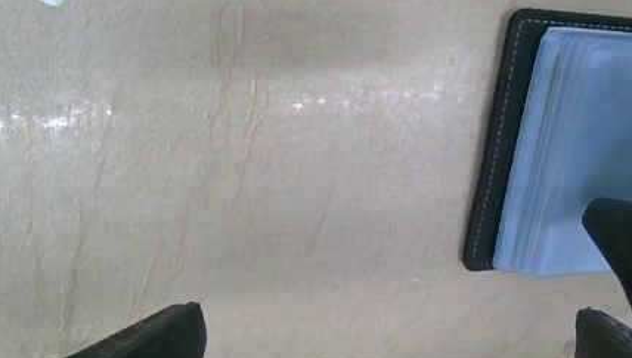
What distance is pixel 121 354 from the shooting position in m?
0.112

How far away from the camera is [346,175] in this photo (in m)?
0.232

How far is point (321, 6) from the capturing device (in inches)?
8.08

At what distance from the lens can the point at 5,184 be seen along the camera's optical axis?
0.221m

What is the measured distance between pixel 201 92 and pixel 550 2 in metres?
0.121

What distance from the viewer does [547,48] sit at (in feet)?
0.678

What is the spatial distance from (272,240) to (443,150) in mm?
72

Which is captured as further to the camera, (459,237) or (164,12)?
(459,237)

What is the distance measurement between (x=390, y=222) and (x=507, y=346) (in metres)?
0.092

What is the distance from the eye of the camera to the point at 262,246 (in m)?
0.241

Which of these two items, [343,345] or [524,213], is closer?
[524,213]

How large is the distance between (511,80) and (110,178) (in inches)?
5.47

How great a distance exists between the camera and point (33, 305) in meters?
0.242

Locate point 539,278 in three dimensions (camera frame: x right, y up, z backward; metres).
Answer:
(0.098, -0.043, -0.264)

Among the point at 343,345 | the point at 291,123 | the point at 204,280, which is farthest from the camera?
the point at 343,345

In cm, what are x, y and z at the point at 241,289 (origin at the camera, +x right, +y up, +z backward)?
(-2.8, -4.2, -24.8)

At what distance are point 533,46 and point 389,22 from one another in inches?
1.97

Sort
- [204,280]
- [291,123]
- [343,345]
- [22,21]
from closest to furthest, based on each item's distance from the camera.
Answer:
1. [22,21]
2. [291,123]
3. [204,280]
4. [343,345]

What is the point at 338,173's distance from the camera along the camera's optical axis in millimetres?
231

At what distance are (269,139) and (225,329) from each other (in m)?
0.082

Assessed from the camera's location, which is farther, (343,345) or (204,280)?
(343,345)

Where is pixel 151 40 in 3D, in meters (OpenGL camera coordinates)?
(-0.049, 0.041, -0.205)

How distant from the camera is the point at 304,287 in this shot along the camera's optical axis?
252 mm
